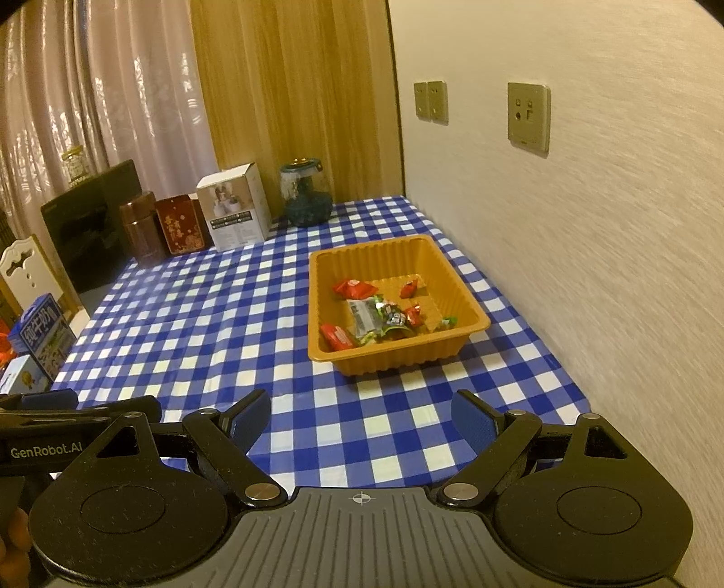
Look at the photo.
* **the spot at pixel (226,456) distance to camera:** 7 centimeters
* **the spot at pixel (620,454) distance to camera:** 6 centimeters
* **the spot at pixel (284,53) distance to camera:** 66 centimeters
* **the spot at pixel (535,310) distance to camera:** 44 centimeters
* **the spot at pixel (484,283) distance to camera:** 56 centimeters
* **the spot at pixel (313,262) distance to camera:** 56 centimeters
